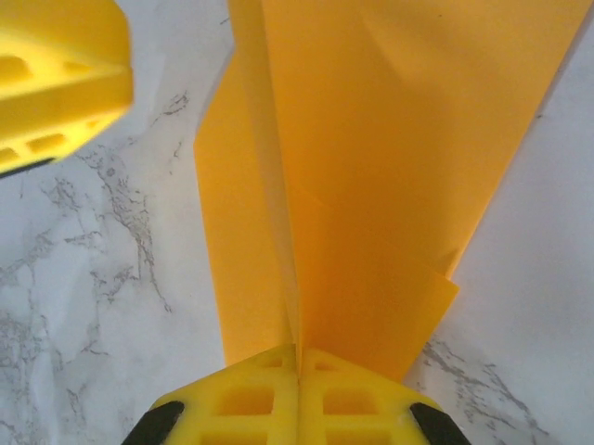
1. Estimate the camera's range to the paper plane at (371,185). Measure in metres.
I'd say 0.093 metres.
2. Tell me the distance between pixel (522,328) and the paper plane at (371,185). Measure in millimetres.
About 46 millimetres, straight-line.
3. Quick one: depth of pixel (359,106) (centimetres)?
Estimated at 9.7 centimetres.
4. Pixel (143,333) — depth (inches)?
Close to 5.2 inches.
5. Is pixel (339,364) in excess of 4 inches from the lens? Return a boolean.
false
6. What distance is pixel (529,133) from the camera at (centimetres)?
It's 7.9 centimetres away.
